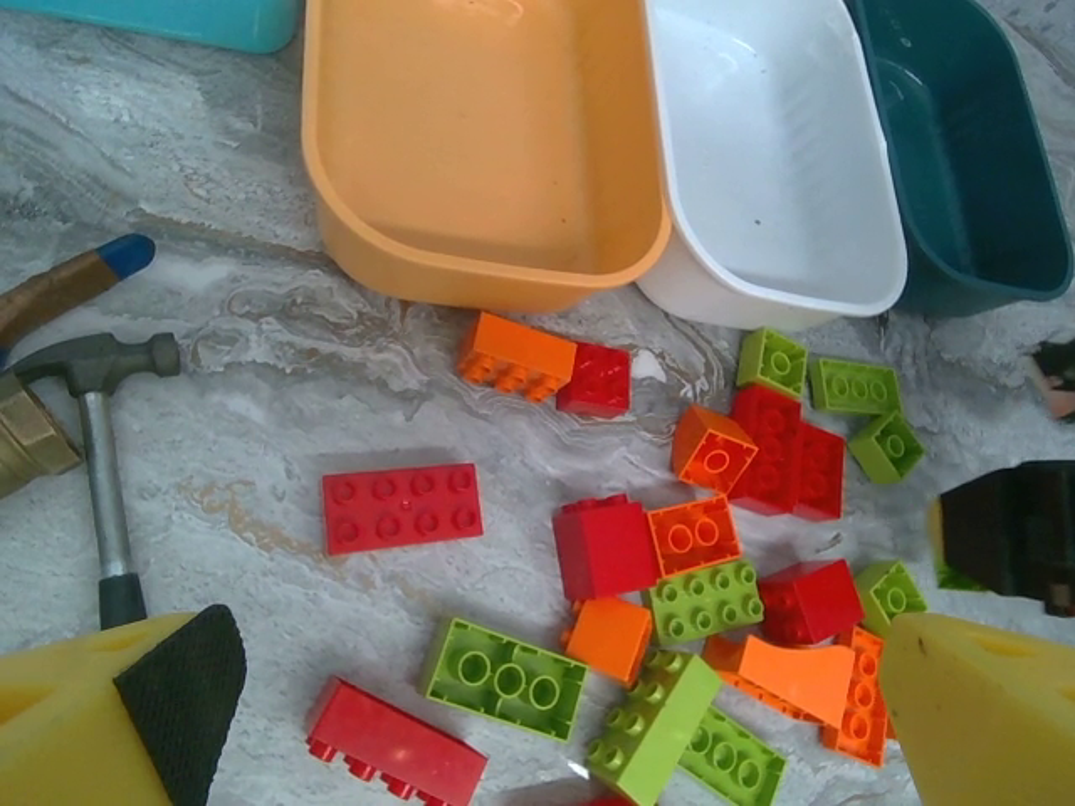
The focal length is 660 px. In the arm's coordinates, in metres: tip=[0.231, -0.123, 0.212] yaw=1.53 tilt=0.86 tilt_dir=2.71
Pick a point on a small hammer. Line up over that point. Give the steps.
Small hammer: pixel (101, 455)
Spot straight below the gripper: (356, 636)
Error right in the picture ≈ -0.099 m
Error up in the picture ≈ 0.062 m
Picture right, in the arm's axes = (cos(yaw), sin(yaw)) = (cos(1.53), sin(1.53)) = (0.041, 0.999)
Picture up, in the arm's axes = (-sin(yaw), cos(yaw)) = (-0.999, 0.041)
Move = error right · picture right + error up · picture up = -0.099 · (0.041, 0.999) + 0.062 · (-0.999, 0.041) = (-0.066, -0.096) m
New position = tip + move = (0.231, -0.123) + (-0.066, -0.096) = (0.165, -0.219) m
Length of the move = √((-0.066)² + (-0.096)²) = 0.116 m
Lined up to begin with (within 0.02 m)? 0.116 ≥ 0.02, so no
